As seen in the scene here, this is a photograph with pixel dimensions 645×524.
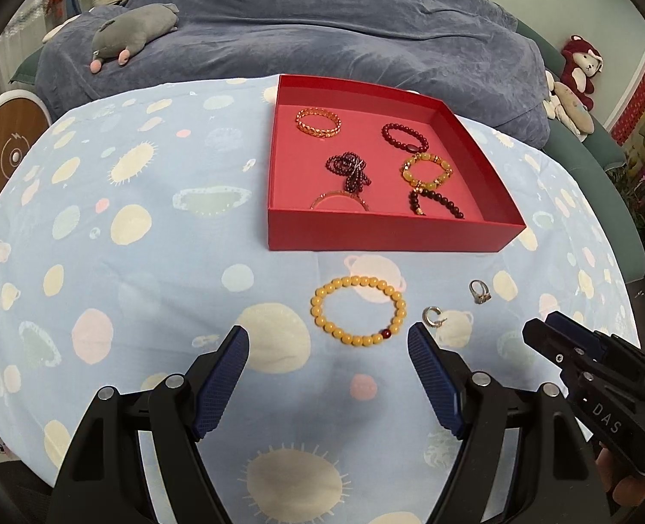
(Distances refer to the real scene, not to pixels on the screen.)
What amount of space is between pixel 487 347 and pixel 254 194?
25.2cm

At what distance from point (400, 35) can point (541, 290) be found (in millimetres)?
1179

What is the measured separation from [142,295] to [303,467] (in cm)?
16.8

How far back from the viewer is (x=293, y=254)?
20.7 centimetres

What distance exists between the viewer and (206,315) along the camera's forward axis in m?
0.173

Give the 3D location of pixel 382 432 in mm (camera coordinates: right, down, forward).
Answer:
(41, 117, 150)

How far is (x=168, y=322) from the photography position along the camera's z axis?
0.164m

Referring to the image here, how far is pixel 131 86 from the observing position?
561 mm

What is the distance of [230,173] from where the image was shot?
0.787 feet

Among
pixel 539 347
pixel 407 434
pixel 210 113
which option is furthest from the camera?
pixel 210 113

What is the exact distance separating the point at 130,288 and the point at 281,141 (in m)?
0.217

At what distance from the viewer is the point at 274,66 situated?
24.91 inches

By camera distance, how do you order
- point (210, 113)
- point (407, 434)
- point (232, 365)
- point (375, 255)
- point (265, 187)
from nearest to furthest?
point (232, 365) → point (407, 434) → point (375, 255) → point (265, 187) → point (210, 113)

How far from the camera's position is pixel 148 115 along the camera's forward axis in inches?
11.04

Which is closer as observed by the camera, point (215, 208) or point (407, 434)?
point (407, 434)

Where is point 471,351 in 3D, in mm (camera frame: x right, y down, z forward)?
(125, 76, 188)

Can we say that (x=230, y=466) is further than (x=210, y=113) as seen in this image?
No

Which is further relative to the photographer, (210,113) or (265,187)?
(210,113)

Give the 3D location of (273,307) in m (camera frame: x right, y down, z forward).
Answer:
(-0.035, 0.032, 0.184)

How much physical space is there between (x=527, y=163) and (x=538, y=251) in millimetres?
255

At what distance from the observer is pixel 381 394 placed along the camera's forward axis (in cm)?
16.4

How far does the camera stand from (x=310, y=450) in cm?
13.9

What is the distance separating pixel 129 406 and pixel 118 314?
0.133 m
